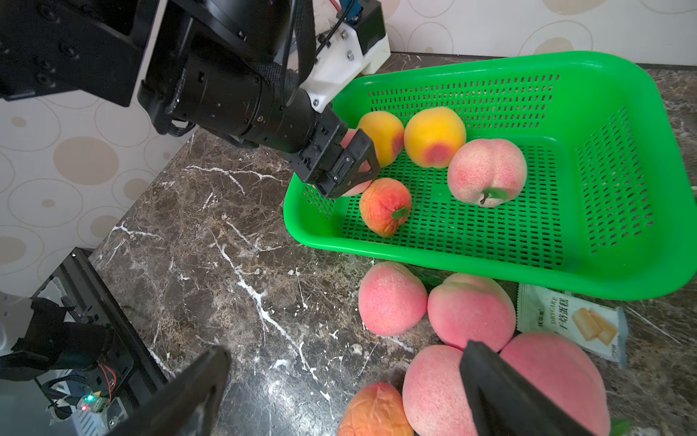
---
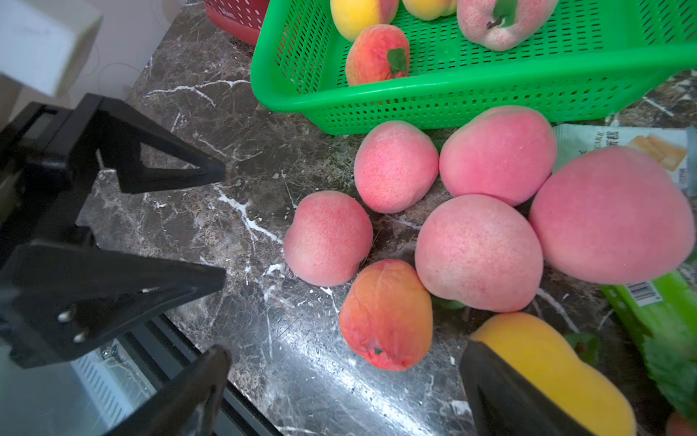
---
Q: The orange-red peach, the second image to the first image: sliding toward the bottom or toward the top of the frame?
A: Toward the top.
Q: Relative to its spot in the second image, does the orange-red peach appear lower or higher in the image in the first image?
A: Higher.
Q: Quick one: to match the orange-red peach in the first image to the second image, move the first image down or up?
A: Down.
